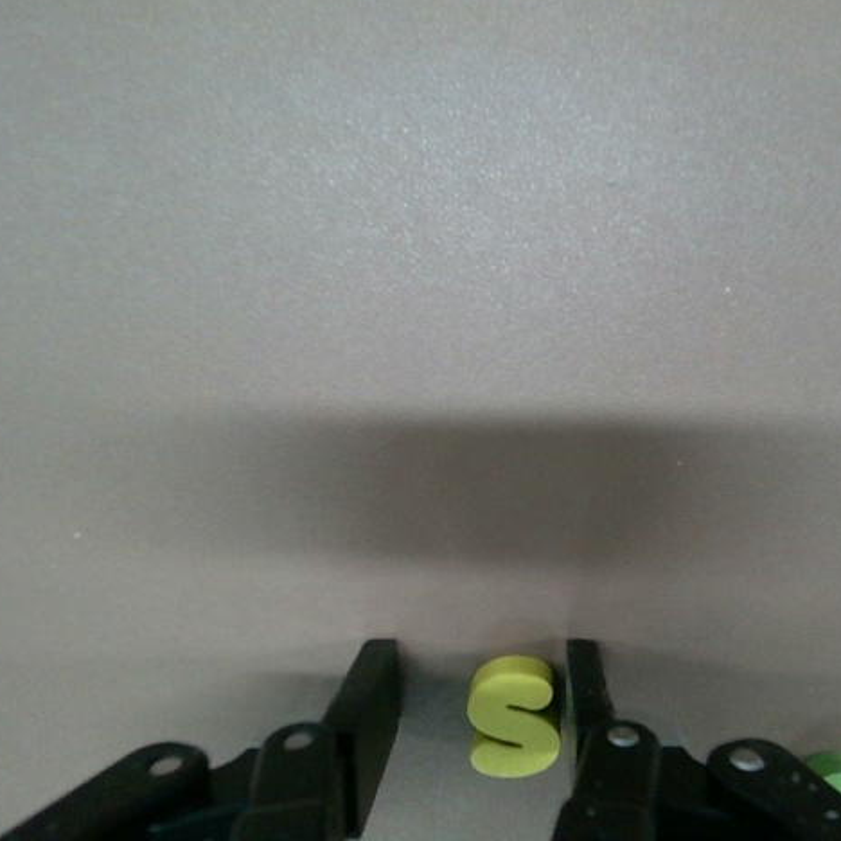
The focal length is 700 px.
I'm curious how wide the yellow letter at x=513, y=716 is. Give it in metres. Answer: 0.019 metres
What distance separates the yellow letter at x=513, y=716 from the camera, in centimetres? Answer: 14.9 centimetres
